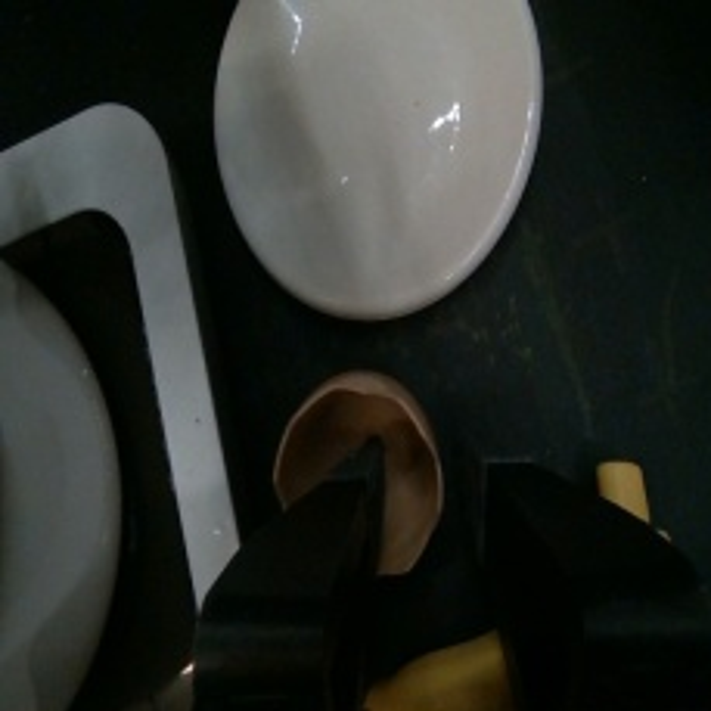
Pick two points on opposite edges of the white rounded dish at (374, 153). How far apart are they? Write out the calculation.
True size ≈ 9.4 cm
Opposite edges: (218, 159), (532, 159)
Size in pixels = 532 - 218 = 314 px
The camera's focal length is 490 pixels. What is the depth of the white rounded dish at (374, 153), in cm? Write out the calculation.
Depth = focal length * true size / size in pixels = 490 * 9.4 / 314 = 14.7 cm
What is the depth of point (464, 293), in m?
0.150
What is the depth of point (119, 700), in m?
0.123
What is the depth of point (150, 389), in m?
0.127
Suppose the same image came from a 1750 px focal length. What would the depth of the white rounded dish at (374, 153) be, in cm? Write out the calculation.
Depth = focal length * true size / size in pixels = 1750 * 9.4 / 314 = 52.4 cm
